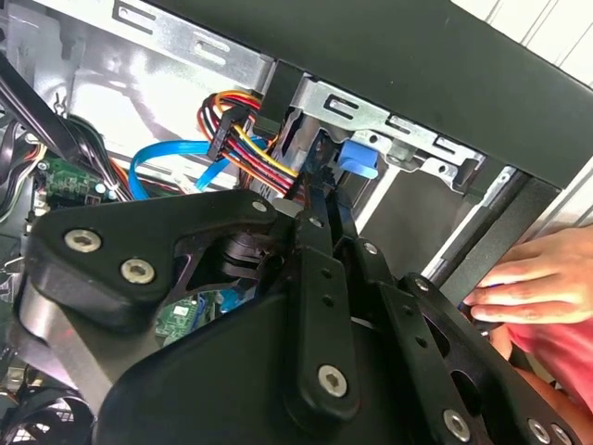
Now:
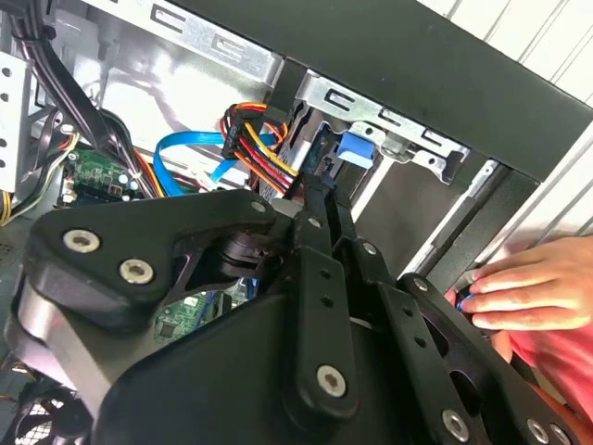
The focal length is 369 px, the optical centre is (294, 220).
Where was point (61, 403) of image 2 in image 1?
[47, 427]
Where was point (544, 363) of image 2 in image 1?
[539, 349]
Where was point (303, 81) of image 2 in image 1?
[298, 86]
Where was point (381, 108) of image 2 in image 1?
[388, 115]
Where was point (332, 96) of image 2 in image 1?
[332, 103]
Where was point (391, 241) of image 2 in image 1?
[393, 247]
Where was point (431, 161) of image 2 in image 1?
[441, 169]
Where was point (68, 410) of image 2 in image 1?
[53, 434]
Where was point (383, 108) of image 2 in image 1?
[390, 115]
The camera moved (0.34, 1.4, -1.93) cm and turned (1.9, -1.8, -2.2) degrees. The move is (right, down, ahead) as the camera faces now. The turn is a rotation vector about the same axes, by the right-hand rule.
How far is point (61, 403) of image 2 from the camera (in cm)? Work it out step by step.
Match in image 1: (47, 427)
Lens distortion: small
With the camera's turn undone = (47, 427) rotated by (-1.9, 1.8, 2.2) degrees = (51, 429)
Parallax in y = 429 - 403 = 26 px
Pixels from centre = 429 - 220 = 209 px
Depth = (focal length × move down - pixels from centre × move ahead) / parallax = (369 × 1.4 - 209 × (-1.93)) / 26 = (516.6 - (-403.37)) / 26 = 919.97 / 26 = 35.4 cm
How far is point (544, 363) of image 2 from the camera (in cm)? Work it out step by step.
Match in image 1: (539, 349)
Lens distortion: small
With the camera's turn undone = (539, 349) rotated by (-1.9, 1.8, 2.2) degrees = (554, 376)
Parallax in y = 376 - 363 = 13 px
Pixels from centre = 376 - 220 = 156 px
Depth = (focal length × move down - pixels from centre × move ahead) / parallax = (369 × 1.4 - 156 × (-1.93)) / 13 = (516.6 - (-301.08)) / 13 = 817.68 / 13 = 62.9 cm
